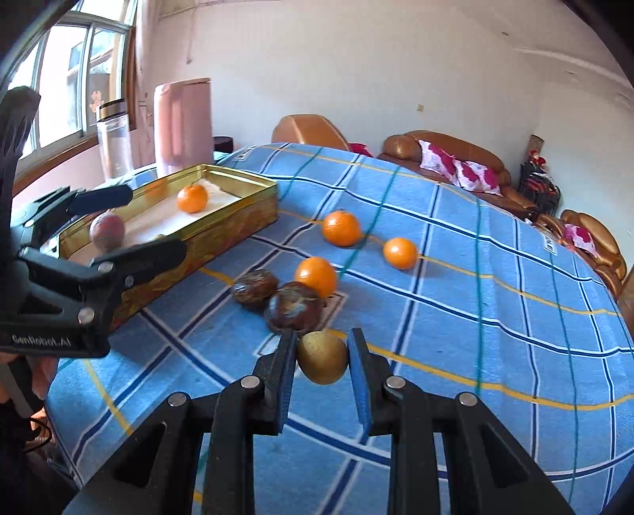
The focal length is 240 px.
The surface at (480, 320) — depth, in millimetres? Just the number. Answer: 206
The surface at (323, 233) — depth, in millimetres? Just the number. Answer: 290
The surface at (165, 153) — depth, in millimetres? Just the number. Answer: 331
